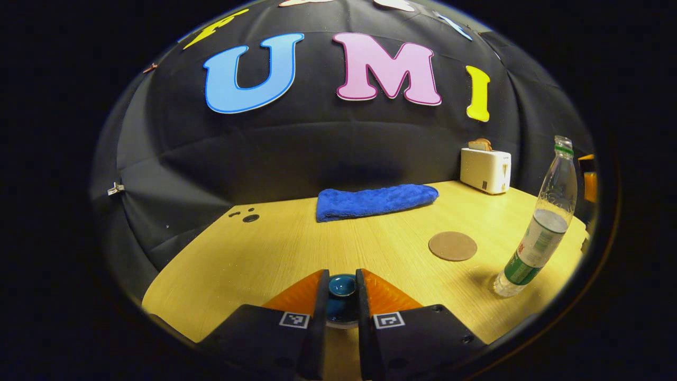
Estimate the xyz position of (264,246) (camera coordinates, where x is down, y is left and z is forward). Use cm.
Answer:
(13.0, 17.1, 33.4)

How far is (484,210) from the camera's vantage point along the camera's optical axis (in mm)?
369

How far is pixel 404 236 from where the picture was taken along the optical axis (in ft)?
1.09

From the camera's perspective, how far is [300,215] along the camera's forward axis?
1.639ft

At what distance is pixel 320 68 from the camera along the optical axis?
37.0cm

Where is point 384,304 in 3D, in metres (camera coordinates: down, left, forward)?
(0.076, -0.025, 0.081)

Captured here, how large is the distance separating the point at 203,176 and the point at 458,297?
0.77 meters

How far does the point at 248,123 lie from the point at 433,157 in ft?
2.16

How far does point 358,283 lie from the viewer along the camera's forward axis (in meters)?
0.11

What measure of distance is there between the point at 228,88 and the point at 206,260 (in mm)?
526

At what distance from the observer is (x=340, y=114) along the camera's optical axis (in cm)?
45.8

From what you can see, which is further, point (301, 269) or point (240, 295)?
point (301, 269)

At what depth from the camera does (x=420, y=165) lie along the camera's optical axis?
0.59 meters

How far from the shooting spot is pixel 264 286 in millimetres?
212

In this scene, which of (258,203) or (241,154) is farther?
(258,203)

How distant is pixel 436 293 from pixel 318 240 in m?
0.26

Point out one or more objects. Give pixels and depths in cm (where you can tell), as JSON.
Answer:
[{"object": "bottle", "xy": [539, 233]}, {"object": "round brown coaster", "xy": [453, 246], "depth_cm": 26.0}, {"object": "folded blue towel", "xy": [375, 201], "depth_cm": 51.5}, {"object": "dark blue teacup lid", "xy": [342, 288], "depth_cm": 11.7}, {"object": "white toaster", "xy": [485, 169], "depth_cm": 45.1}, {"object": "wooden table", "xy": [275, 254], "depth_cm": 30.5}]

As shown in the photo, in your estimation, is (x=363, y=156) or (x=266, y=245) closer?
(x=266, y=245)
